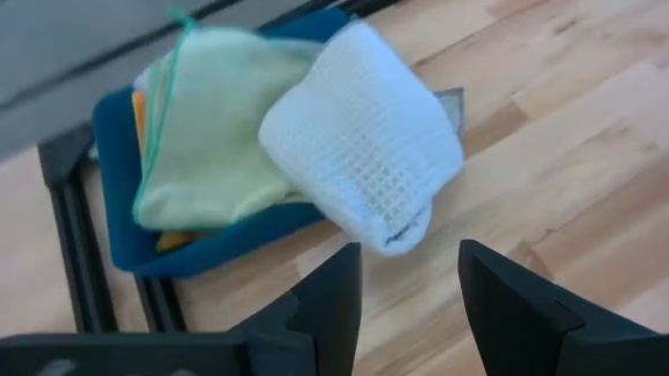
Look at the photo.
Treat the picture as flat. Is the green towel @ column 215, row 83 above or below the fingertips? Above.
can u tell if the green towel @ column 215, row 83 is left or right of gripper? Left.
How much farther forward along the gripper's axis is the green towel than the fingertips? Around 0.233 m.
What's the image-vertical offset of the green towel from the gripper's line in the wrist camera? 0.034 m up.
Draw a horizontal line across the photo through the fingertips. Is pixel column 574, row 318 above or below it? Below.
